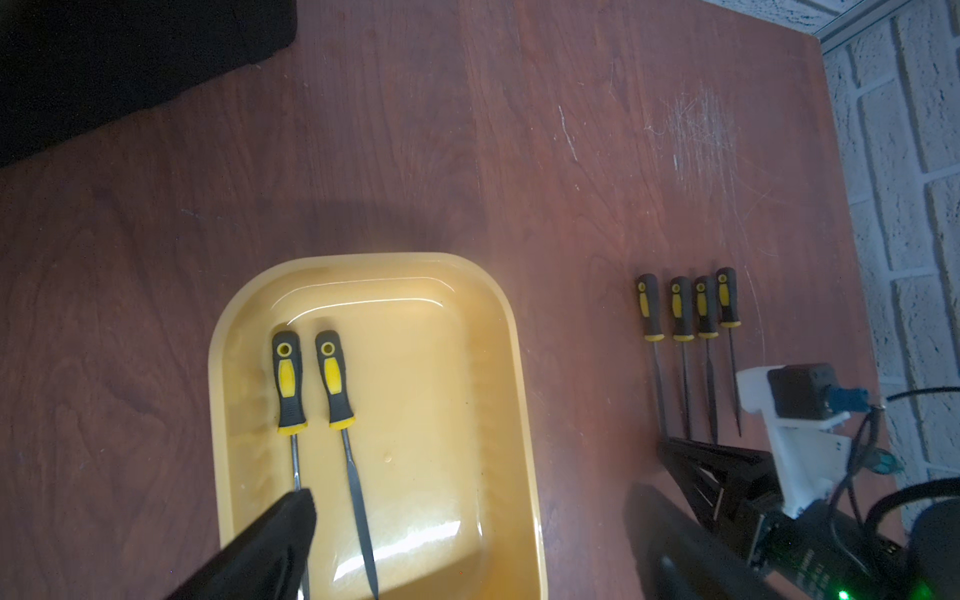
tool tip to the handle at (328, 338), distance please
approximately 16.7 centimeters

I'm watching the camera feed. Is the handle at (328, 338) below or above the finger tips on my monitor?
above

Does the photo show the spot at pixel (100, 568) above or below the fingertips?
below

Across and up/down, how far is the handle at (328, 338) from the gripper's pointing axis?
left: 9.7 centimeters; down: 3.1 centimeters

